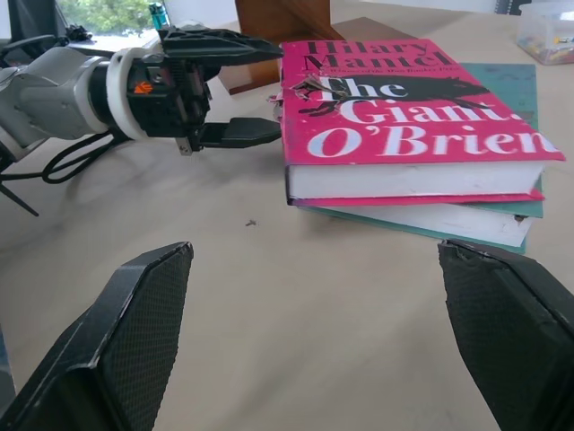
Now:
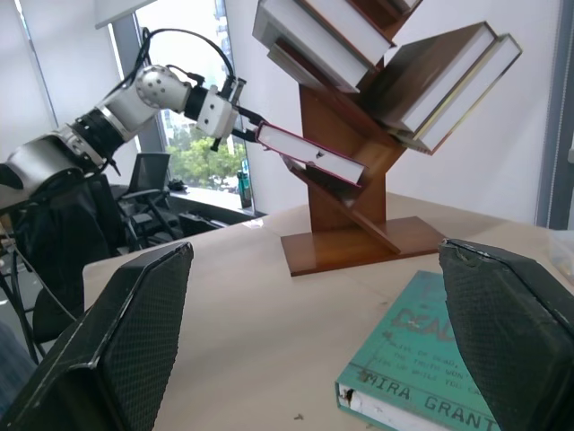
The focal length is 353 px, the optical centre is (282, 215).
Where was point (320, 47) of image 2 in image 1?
out of view
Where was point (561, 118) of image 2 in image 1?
out of view
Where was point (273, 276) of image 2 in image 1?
hidden
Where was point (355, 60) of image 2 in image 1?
out of view
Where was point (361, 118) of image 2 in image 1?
out of view
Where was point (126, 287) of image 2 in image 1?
on the gripper
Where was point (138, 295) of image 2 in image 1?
on the gripper
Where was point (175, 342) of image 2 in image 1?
on the gripper
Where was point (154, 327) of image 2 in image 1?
on the gripper
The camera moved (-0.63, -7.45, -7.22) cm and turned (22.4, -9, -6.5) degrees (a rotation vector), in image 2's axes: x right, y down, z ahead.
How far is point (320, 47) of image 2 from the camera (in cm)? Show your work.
Match in image 1: out of view, so can't triangulate
Depth by eye ≈ 42.0 cm
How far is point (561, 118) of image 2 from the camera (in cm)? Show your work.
Match in image 1: out of view, so can't triangulate
Depth by eye ≈ 73.1 cm
